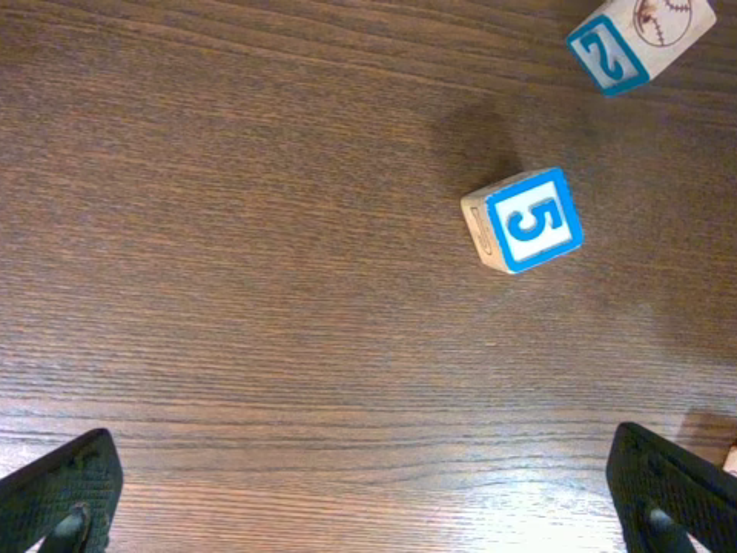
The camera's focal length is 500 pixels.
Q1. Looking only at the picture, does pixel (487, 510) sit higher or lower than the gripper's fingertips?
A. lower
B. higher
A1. A

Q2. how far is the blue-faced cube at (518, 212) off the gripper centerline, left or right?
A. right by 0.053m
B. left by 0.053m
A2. A

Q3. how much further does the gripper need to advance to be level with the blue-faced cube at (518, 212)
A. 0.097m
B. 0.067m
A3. A

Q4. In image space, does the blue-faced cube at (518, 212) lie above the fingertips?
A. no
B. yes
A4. B

